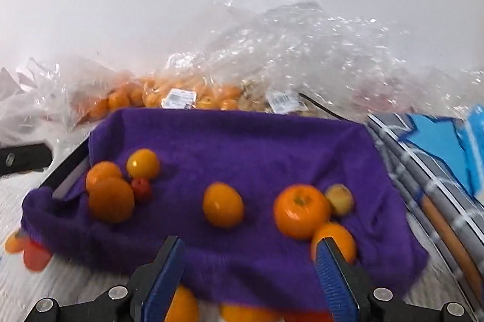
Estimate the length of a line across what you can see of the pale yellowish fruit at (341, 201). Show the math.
Physical span: about 2.7 cm
Endpoints: (333, 184), (347, 213)
Apparent span = sqrt((347 - 333)^2 + (213 - 184)^2) = 32 px
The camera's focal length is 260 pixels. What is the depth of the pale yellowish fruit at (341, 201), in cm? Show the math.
Distance from the camera = focal length * physical span / apparent span = 260 * 2.7 / 32 = 21.9 cm
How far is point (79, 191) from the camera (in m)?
0.231
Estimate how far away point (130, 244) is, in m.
0.157
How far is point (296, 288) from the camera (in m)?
0.150
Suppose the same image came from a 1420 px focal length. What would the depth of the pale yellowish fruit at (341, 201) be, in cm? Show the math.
Distance from the camera = focal length * physical span / apparent span = 1420 * 2.7 / 32 = 119.8 cm
